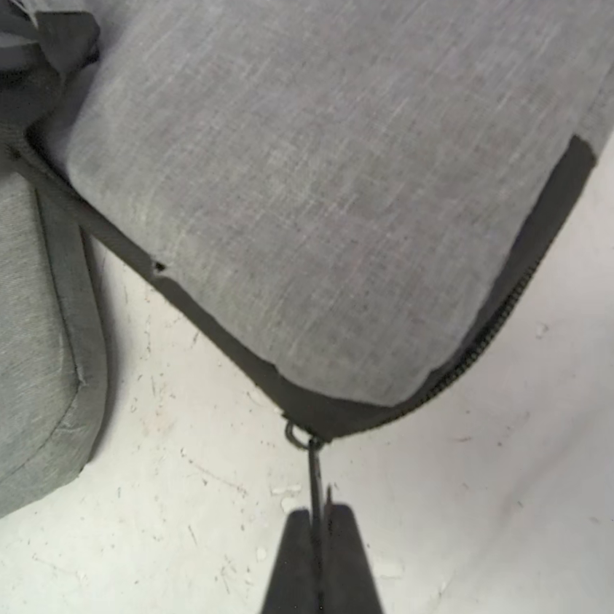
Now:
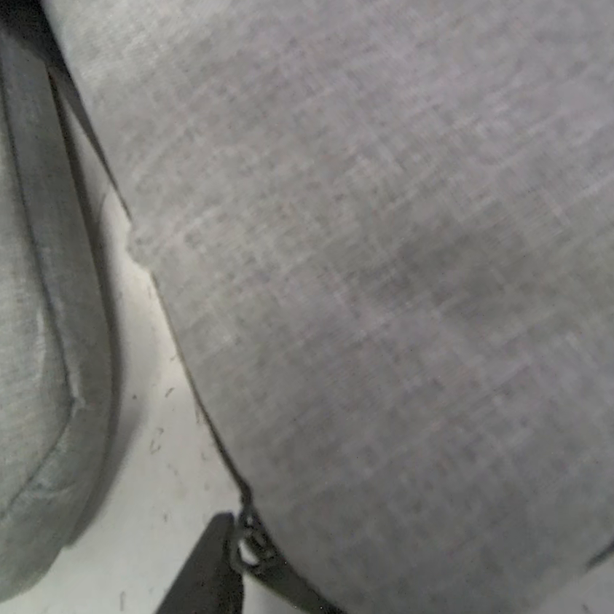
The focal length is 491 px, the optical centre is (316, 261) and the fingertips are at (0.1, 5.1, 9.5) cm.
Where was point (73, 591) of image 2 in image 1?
[95, 488]
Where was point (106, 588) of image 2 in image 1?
[111, 485]
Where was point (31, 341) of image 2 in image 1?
[56, 351]
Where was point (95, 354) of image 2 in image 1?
[93, 356]
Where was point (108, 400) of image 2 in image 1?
[100, 381]
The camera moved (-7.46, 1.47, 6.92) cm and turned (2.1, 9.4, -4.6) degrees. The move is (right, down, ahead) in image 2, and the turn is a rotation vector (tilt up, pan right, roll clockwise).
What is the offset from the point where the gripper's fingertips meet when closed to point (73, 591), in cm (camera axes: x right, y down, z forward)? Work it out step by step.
Same point in image 1: (95, 488)
Lens distortion: small
Corrected for the turn = (95, 488) rotated by (-2.1, -9.4, 4.6) degrees = (-37, 510)
Disparity in x = -37 - 73 = -110 px
Pixels from centre = -37 - 316 = -353 px
Depth = (focal length * move right - pixels from centre * move ahead) / disparity = (491 * (-7.46) - (-353) * 6.92) / (-110) = (-3662.86 - (-2442.76)) / (-110) = -1220.1 / (-110) = 11.1 cm
Right of the camera: about -5.5 cm
Down from the camera: about 7.0 cm
Offset = (right, down, depth) - fingertips = (-5.5, 7.0, 11.1) - (0.1, 5.1, 9.5) = (-5.6, 1.9, 1.6) cm
Between the fingers? no
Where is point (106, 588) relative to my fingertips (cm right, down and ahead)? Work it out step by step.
Same point in image 1: (111, 485)
Lens distortion: small
Corrected for the turn = (111, 485) rotated by (-2.1, -9.4, 4.6) degrees = (-17, 507)
Disparity in x = -17 - 106 = -123 px
Pixels from centre = -17 - 316 = -333 px
Depth = (focal length * move right - pixels from centre * move ahead) / disparity = (491 * (-7.46) - (-333) * 6.92) / (-123) = (-3662.86 - (-2304.36)) / (-123) = -1358.5 / (-123) = 11.0 cm
Right of the camera: about -4.8 cm
Down from the camera: about 6.8 cm
Offset = (right, down, depth) - fingertips = (-4.8, 6.8, 11.0) - (0.1, 5.1, 9.5) = (-4.9, 1.7, 1.5) cm
Between the fingers? no
